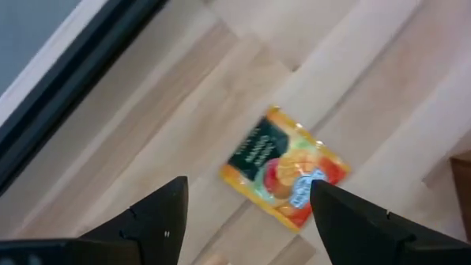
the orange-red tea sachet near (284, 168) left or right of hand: right
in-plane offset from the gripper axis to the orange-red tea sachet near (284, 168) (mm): 31 right, then 26 down
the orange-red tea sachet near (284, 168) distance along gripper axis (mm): 77
